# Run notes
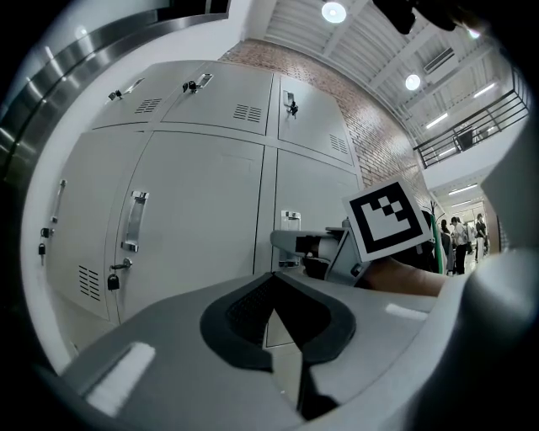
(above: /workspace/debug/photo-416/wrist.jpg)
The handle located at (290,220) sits 24.5 cm from the camera.
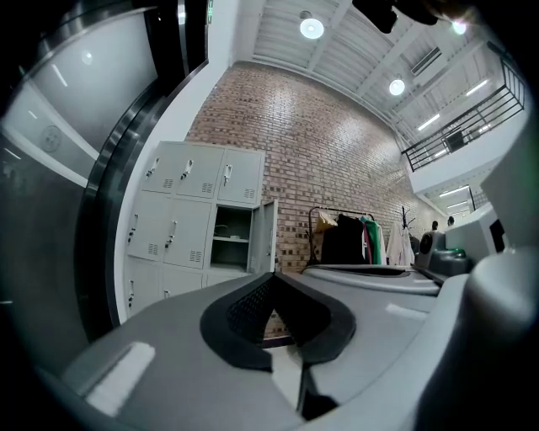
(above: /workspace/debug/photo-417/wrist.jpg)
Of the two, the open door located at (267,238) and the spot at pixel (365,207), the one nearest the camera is the open door located at (267,238).
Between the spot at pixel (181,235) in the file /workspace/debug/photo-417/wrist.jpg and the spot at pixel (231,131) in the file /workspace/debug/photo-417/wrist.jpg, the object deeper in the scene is the spot at pixel (231,131) in the file /workspace/debug/photo-417/wrist.jpg.
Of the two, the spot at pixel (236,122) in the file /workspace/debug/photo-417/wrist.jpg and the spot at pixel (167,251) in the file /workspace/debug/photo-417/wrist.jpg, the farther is the spot at pixel (236,122) in the file /workspace/debug/photo-417/wrist.jpg.
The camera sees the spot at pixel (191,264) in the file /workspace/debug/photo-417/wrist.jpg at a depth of 66.8 cm.
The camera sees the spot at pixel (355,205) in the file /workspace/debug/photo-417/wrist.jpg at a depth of 165.5 cm.
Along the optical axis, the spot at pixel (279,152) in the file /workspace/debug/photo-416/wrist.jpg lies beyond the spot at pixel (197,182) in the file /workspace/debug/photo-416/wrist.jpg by 6.7 cm.
